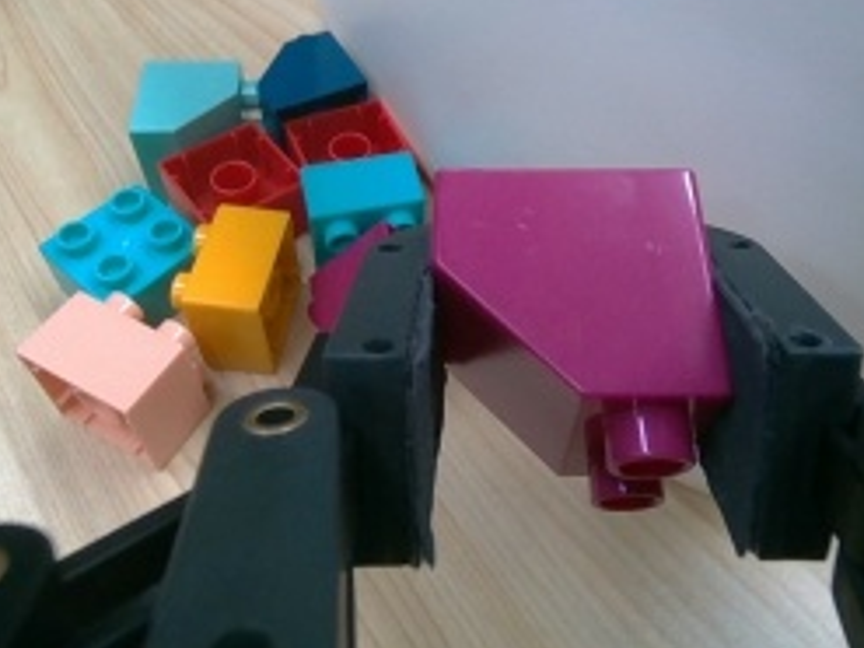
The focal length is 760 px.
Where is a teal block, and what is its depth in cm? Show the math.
Pixel: (190, 96)
Edge pixels: (131, 127), (232, 127)
Size in pixels = 232 - 131 = 101 px
Actual size ~ 2.8 cm
Distance = focal length * actual size / size in pixels = 760 * 2.8 / 101 = 21.1 cm
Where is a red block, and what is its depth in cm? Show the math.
Pixel: (351, 134)
Edge pixels: (289, 138), (397, 125)
Size in pixels = sqrt((397 - 289)**2 + (138 - 125)**2) = 109 px
Actual size ~ 3.3 cm
Distance = focal length * actual size / size in pixels = 760 * 3.3 / 109 = 23.0 cm
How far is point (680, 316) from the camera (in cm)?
8.6
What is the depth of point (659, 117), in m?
0.131
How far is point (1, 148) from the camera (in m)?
0.245
